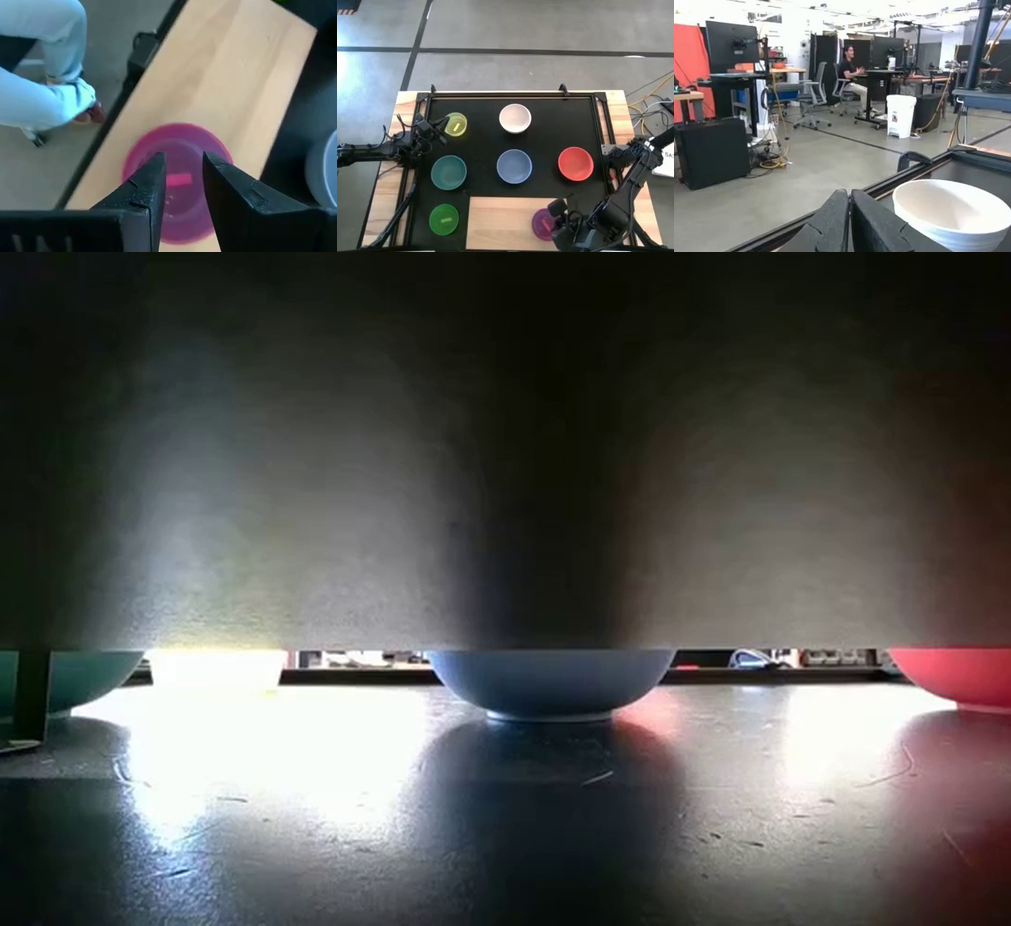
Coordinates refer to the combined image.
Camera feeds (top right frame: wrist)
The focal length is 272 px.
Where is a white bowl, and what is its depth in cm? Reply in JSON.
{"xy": [955, 215], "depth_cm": 40.7}
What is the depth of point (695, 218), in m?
1.99
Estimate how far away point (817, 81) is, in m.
4.67
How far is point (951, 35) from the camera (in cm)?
505.0
